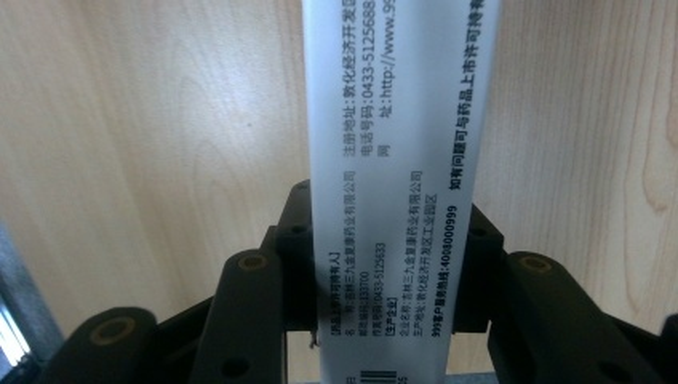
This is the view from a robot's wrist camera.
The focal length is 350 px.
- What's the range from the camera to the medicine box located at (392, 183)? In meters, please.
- around 0.064 meters
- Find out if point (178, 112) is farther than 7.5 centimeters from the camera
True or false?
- true
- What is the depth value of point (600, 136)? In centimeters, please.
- around 16.3 centimeters
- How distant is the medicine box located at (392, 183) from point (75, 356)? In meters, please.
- around 0.057 meters
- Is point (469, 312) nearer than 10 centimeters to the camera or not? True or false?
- true
